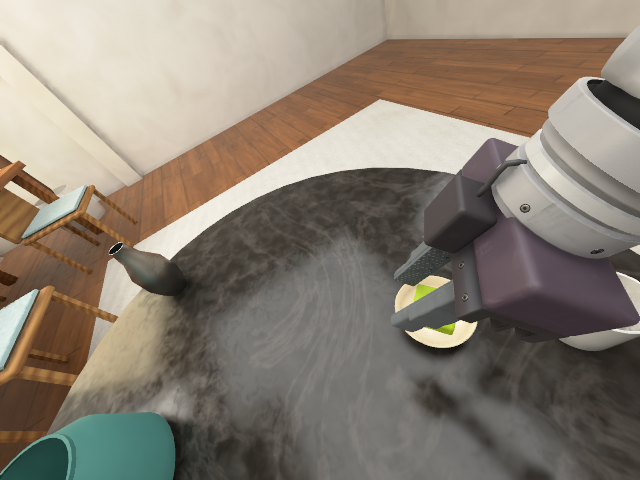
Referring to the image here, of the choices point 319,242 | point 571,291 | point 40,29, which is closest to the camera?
point 571,291

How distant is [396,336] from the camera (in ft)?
1.649

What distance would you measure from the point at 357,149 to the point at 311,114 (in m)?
1.087

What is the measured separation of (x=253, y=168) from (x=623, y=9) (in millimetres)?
3020

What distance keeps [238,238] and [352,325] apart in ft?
1.775

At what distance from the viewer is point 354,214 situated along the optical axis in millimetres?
767

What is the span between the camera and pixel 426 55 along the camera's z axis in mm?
2664

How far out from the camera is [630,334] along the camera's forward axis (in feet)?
1.055

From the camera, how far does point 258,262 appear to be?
30.05 inches

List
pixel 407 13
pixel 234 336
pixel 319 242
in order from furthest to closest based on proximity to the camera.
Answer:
pixel 407 13 → pixel 319 242 → pixel 234 336

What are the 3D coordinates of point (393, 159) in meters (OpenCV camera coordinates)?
(0.516, -0.565, 1.641)

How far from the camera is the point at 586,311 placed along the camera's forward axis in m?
0.094

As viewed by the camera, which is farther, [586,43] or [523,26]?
[523,26]

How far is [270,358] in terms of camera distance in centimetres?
55.5

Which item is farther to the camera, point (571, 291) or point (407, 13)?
point (407, 13)

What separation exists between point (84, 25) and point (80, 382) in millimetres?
3148

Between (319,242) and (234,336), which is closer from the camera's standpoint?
(234,336)

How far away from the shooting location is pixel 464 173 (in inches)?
6.56

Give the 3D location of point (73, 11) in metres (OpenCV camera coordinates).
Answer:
(-2.183, -2.023, 2.069)

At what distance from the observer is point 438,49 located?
2.667 metres

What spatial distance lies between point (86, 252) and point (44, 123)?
1.435 meters

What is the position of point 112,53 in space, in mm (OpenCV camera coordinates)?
(-2053, -1846, 2312)

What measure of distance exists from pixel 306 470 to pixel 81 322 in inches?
78.36
